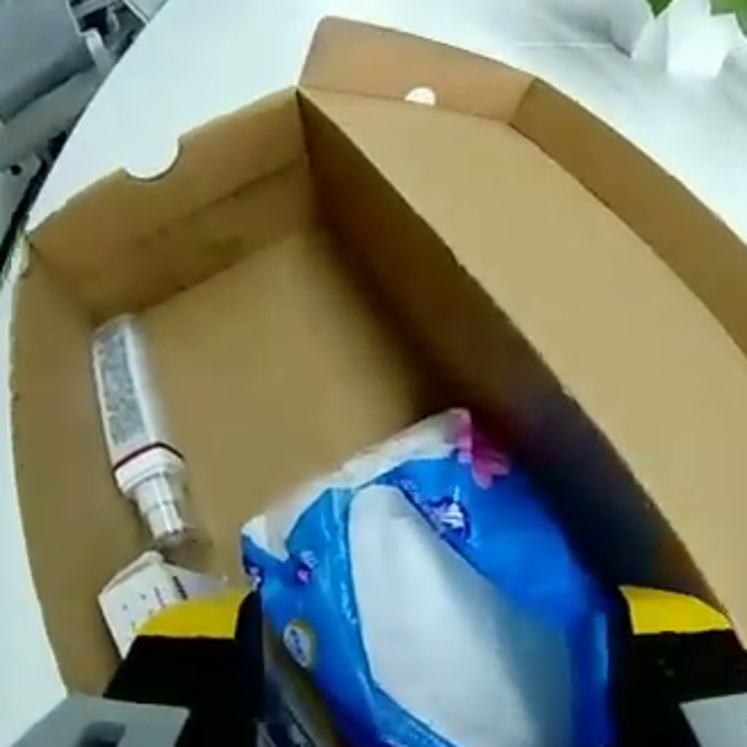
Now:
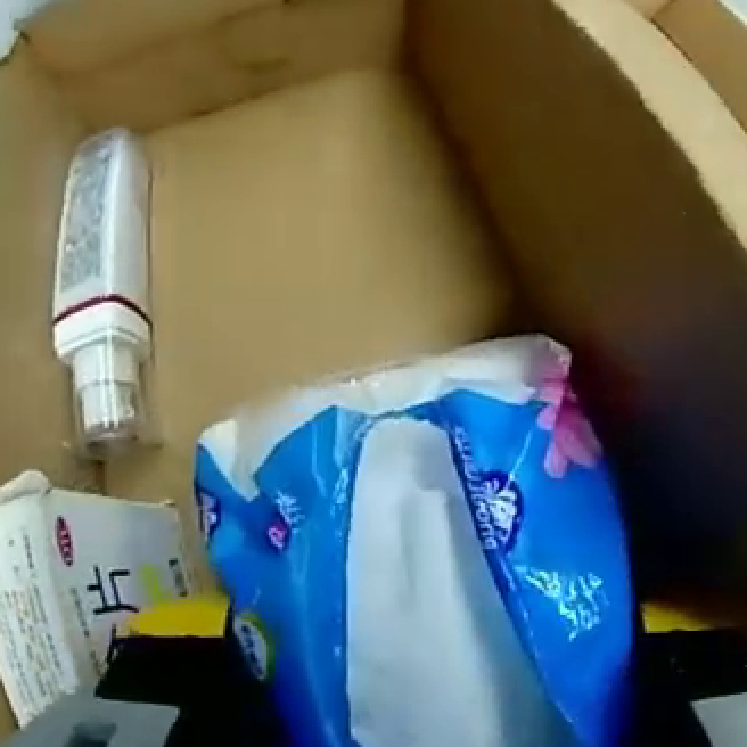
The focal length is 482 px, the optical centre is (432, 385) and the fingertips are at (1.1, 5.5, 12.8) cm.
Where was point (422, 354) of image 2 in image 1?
[375, 442]
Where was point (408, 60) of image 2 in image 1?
[324, 216]
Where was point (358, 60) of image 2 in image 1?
[288, 225]
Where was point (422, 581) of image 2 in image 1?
[406, 573]
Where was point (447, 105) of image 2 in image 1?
[358, 248]
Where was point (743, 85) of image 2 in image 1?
[593, 160]
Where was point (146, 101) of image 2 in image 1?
[136, 287]
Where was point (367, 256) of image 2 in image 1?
[326, 379]
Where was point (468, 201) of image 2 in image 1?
[385, 320]
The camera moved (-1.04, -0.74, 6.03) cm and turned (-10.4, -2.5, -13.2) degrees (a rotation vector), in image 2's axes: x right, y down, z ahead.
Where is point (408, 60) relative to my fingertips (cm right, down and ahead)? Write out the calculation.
Match in image 1: (324, 216)
Lens distortion: too large to triangulate
Depth ≈ 17.1 cm
Right of the camera ≈ -1.0 cm
Down from the camera ≈ -13.8 cm
From the fingertips = (right, down, depth) - fingertips = (-1.0, -13.8, 17.1) - (1.1, 5.5, 12.8) = (-2.1, -19.3, 4.3) cm
Would the fingertips close on that exact spot? no
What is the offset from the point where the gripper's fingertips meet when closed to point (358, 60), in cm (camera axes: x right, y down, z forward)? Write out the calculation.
Match in image 1: (288, 225)
Lens distortion: too large to triangulate
Depth ≈ 17.1 cm
Right of the camera ≈ -3.2 cm
Down from the camera ≈ -14.0 cm
From the fingertips = (right, down, depth) - fingertips = (-3.2, -14.0, 17.1) - (1.1, 5.5, 12.8) = (-4.3, -19.5, 4.3) cm
Would the fingertips close on that exact spot? no
